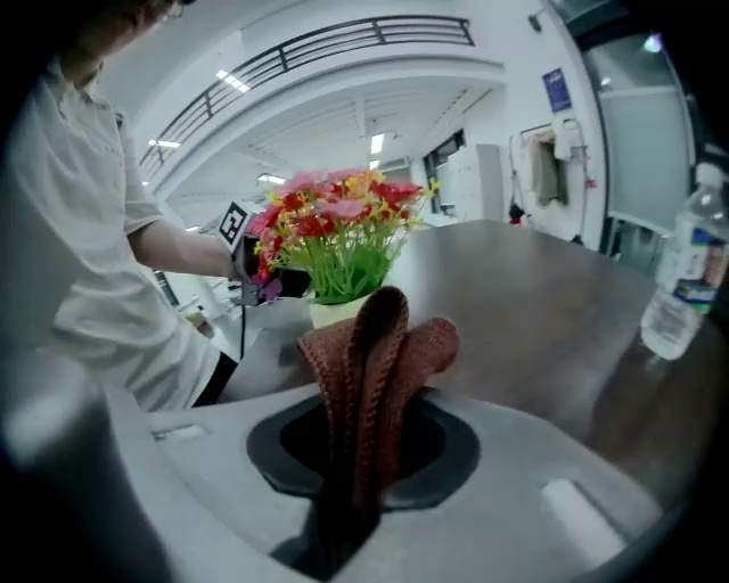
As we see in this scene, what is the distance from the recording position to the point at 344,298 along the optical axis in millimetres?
170

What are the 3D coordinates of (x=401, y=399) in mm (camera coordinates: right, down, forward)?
(16, 46, 70)

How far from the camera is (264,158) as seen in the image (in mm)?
2655

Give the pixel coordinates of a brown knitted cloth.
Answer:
(367,343)

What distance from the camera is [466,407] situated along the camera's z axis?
0.070 metres

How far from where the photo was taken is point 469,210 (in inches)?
103.20

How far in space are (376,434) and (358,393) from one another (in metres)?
0.025

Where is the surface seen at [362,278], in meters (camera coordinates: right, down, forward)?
(-0.004, -0.017, 0.168)

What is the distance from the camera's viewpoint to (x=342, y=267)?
0.159 metres

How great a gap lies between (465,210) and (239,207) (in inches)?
140.30

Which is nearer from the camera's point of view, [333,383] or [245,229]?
[333,383]

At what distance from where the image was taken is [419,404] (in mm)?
71

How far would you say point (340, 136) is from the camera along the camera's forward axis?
2.890 meters

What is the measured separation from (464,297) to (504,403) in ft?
0.586

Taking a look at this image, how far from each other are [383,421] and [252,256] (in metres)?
0.266

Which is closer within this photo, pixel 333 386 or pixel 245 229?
pixel 333 386

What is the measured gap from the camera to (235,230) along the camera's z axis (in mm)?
217
